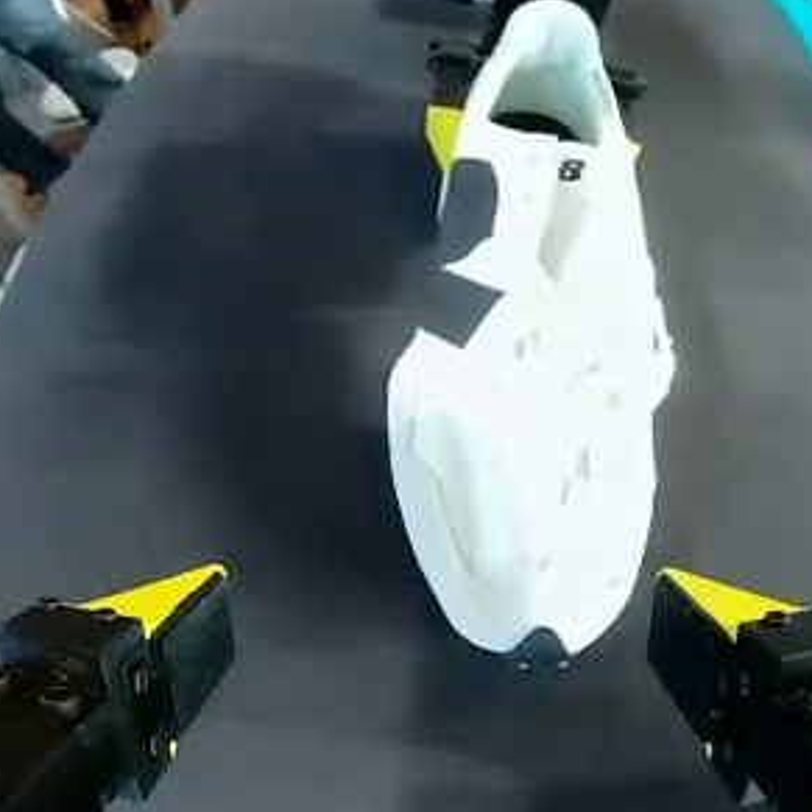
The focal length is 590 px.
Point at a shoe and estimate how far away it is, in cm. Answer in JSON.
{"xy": [528, 383], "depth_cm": 20.2}
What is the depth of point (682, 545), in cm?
25.0
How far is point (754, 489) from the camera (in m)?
0.26
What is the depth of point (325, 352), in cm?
29.5
